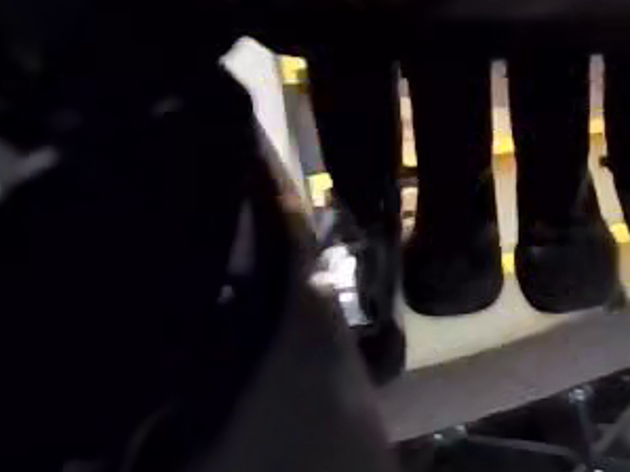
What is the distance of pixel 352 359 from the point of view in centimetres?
9.0

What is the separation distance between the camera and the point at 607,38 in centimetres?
6.7

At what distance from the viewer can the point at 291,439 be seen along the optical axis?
0.080 m

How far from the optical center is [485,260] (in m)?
0.113

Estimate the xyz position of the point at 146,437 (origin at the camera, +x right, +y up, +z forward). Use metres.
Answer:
(-0.015, -0.019, 0.067)

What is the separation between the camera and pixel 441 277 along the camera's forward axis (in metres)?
0.113

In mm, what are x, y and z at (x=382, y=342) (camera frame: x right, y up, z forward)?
(11, -18, 105)

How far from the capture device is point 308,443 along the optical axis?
0.267 ft

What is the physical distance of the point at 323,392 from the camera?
0.083 metres

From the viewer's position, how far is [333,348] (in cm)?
8.5

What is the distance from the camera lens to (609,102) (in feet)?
0.350
